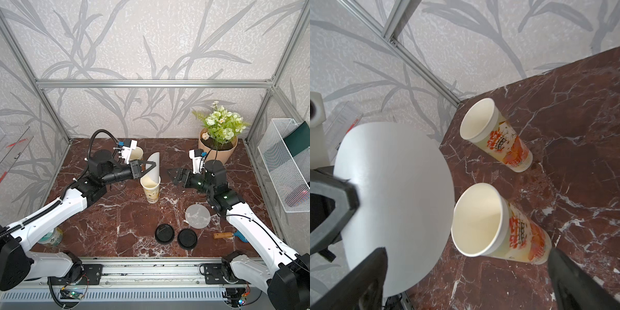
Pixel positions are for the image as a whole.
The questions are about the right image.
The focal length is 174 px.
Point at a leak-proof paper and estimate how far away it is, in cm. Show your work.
Location: (395, 201)
Endpoints: (386, 121), (407, 289)
Apparent span = √((407 − 386)² + (289 − 121)²) = 169 px
Real span ≈ 11.5 cm
Distance from the camera = focal length × real span / apparent span = 174 × 11.5 / 169 = 11.8 cm
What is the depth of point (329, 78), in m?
0.613
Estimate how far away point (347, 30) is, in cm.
63.6
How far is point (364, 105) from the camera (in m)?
0.680
